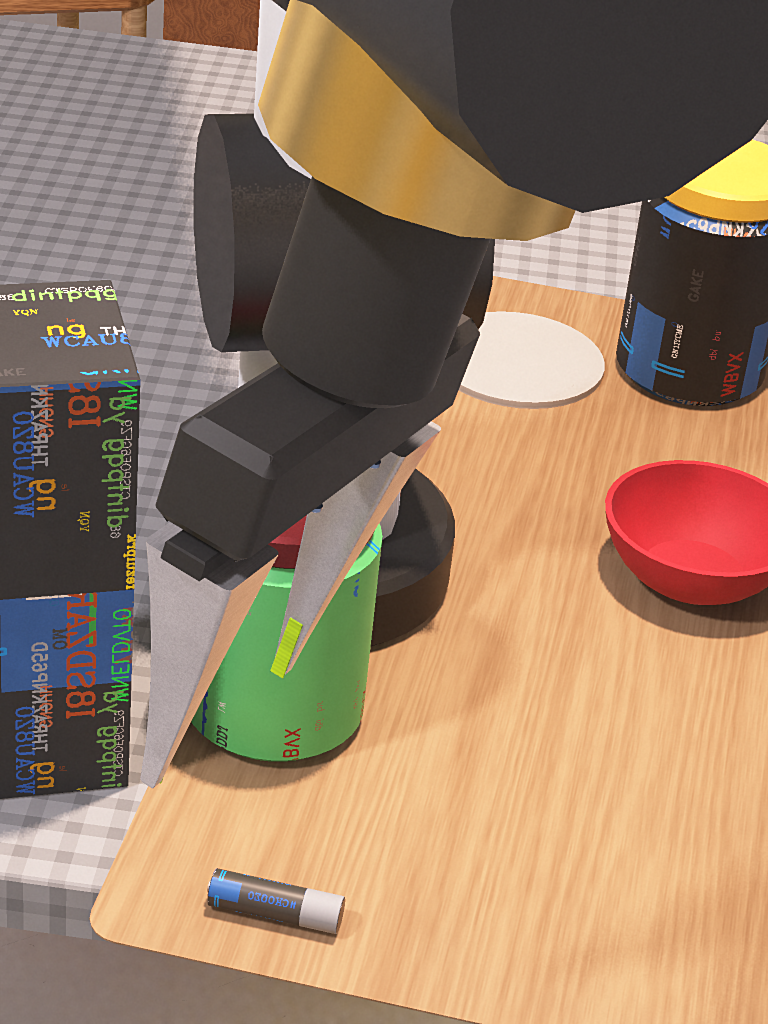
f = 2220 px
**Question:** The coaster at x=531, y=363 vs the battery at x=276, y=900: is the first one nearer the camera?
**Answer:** no

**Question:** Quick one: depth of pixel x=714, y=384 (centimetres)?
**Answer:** 115.0

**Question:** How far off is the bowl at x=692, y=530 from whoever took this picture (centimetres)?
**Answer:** 105.6

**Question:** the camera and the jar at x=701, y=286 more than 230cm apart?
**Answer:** no

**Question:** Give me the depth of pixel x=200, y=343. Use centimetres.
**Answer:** 117.3

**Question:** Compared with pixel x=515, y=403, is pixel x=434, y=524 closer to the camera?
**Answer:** yes

